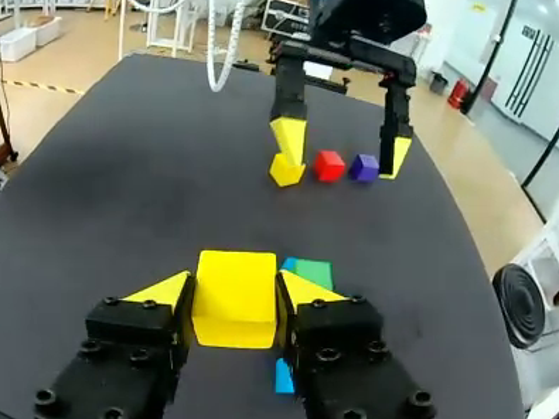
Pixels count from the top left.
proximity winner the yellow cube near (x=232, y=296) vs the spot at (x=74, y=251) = The yellow cube near (x=232, y=296).
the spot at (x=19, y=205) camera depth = 236 mm.
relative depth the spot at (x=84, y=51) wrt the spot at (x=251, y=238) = 1712 mm.
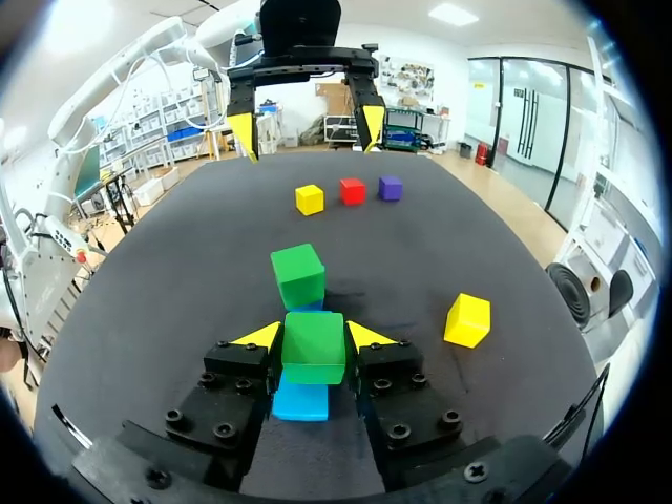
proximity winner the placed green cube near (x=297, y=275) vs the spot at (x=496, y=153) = The placed green cube near (x=297, y=275).
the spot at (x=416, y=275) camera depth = 212 mm.
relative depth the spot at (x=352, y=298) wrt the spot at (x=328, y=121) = -3132 mm.
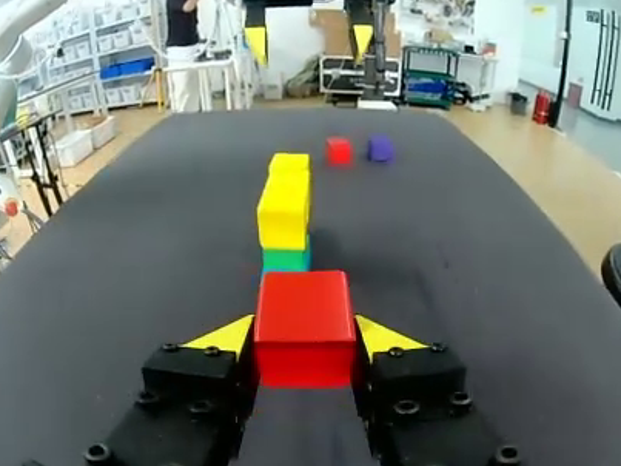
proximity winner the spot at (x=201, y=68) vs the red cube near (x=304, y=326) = The red cube near (x=304, y=326).
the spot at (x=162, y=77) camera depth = 3627 mm.
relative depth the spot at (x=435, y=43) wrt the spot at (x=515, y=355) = 3546 mm.
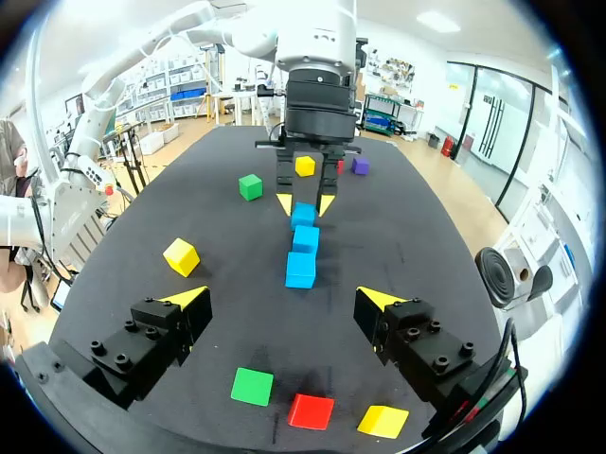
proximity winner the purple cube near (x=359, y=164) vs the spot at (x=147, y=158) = The purple cube near (x=359, y=164).
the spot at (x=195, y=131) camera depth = 2938 mm.
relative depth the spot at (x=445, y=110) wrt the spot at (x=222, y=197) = 2811 mm.
